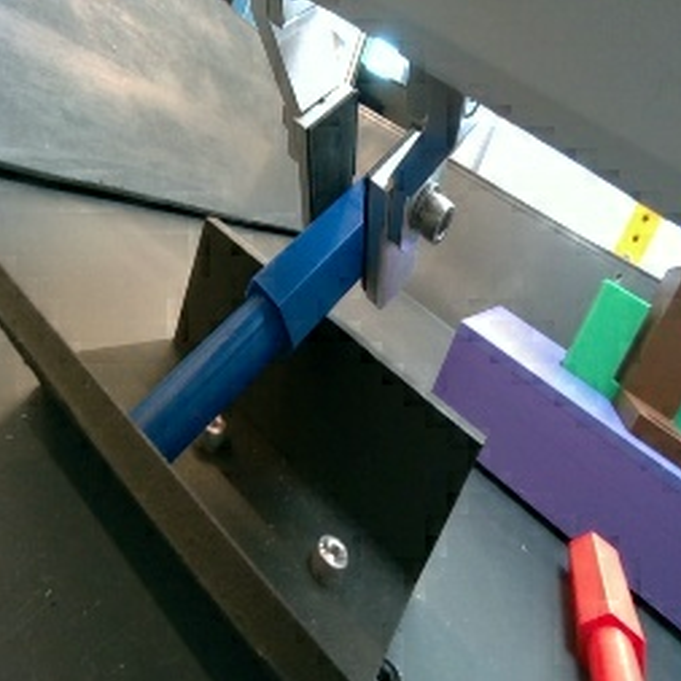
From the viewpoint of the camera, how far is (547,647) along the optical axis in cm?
15.6

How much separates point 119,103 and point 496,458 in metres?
0.318

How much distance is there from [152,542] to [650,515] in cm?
22.9

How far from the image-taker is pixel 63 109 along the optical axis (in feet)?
0.866

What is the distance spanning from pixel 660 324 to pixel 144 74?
1.315 ft

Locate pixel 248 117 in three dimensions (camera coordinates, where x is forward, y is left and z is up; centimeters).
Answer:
(45.6, 10.0, 18.3)

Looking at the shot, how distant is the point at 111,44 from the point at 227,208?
12.9 centimetres

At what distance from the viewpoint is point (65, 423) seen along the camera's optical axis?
0.401ft

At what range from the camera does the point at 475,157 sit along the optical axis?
1.931ft

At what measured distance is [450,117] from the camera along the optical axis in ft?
0.356

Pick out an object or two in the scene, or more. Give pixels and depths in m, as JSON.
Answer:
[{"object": "dark fixture", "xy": [305, 469], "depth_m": 0.150}]

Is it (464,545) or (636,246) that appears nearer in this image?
(464,545)

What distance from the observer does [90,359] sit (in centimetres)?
13.9

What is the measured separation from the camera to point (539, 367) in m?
0.256

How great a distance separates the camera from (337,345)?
0.142 metres

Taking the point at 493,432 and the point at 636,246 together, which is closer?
the point at 493,432

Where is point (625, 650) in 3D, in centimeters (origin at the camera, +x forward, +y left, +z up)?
(14.4, -9.7, -7.9)

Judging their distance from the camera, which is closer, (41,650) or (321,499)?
(41,650)
